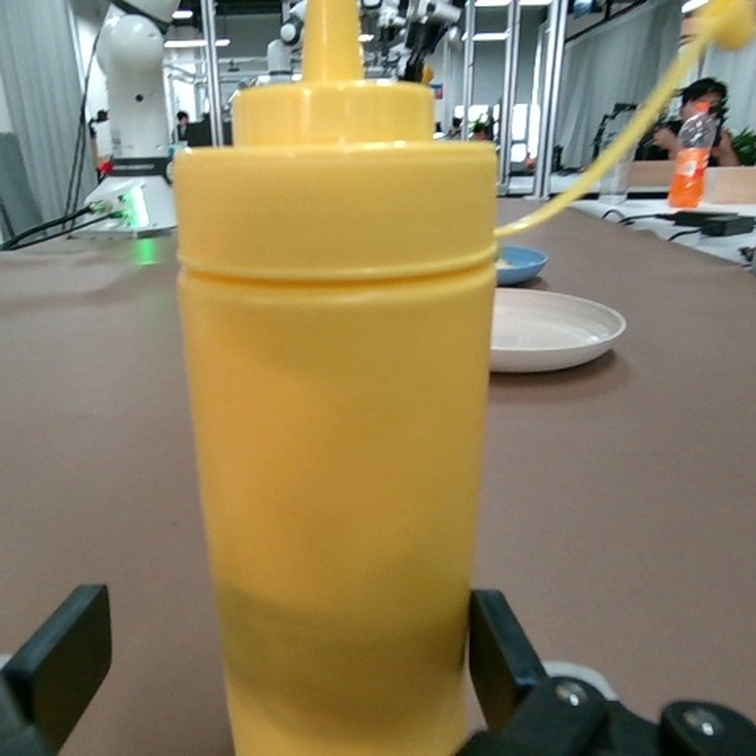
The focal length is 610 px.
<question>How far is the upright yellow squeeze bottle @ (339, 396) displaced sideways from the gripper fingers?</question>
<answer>right by 1.1 centimeters</answer>
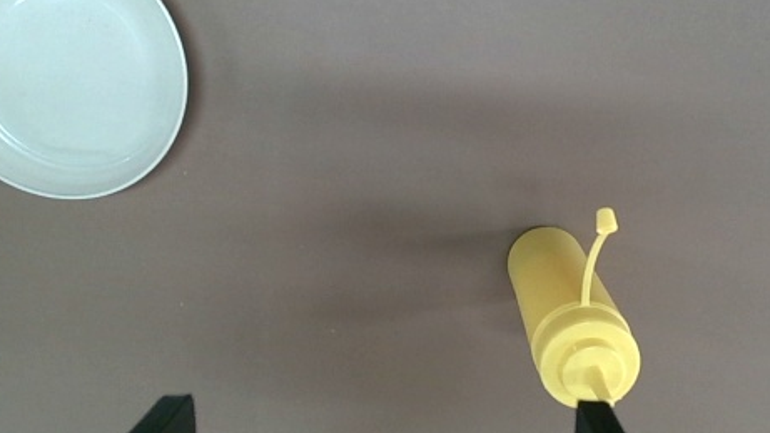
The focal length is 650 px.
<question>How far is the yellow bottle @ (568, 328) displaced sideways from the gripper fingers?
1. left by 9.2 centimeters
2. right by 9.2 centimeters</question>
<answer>2</answer>
